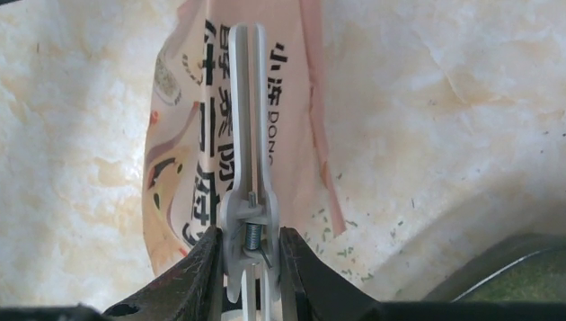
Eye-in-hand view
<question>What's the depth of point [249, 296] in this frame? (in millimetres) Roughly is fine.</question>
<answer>158</answer>
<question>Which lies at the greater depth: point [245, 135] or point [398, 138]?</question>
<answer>point [398, 138]</answer>
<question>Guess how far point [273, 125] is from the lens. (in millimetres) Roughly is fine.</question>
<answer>210</answer>
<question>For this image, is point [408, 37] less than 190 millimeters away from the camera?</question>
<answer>no</answer>
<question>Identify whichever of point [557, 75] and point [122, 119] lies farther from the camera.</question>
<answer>point [122, 119]</answer>
